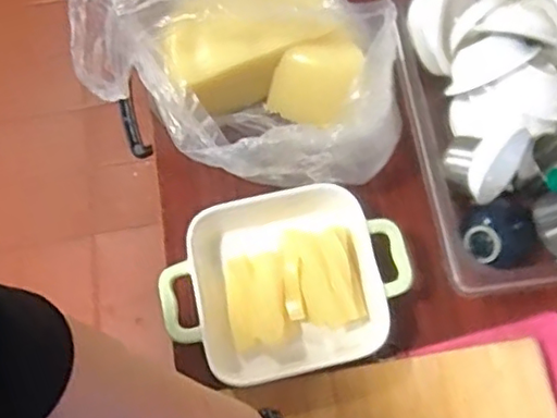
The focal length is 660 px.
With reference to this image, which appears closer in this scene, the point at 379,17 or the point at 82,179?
the point at 379,17

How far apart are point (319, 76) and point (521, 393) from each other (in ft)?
1.054

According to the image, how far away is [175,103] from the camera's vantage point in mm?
561

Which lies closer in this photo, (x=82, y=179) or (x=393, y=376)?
(x=393, y=376)

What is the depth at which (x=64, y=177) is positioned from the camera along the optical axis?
52.99 inches

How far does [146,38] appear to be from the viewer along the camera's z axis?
1.804 feet

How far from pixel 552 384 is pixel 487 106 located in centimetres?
23.9

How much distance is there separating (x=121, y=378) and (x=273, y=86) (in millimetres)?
316

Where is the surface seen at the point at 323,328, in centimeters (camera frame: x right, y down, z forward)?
(3.7, 9.7, 54.2)

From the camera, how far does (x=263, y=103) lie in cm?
61.9

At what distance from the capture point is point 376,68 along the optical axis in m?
0.508

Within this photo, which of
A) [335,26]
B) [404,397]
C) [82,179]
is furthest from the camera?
[82,179]

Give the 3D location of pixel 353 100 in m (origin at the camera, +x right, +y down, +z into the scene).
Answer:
(0.058, -0.084, 0.503)

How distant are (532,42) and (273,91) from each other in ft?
0.769

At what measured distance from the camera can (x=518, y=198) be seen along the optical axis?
0.581 meters

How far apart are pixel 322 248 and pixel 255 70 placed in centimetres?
17.5

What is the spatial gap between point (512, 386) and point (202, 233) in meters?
0.283

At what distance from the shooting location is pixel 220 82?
60.1 cm

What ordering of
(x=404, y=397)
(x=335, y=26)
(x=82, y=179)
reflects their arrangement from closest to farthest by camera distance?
(x=404, y=397) < (x=335, y=26) < (x=82, y=179)

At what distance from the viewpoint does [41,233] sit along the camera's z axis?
1.318 meters

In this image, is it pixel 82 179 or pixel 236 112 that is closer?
pixel 236 112

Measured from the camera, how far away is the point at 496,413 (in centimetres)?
51.5

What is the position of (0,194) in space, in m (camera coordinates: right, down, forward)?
(-0.539, -0.031, 1.324)
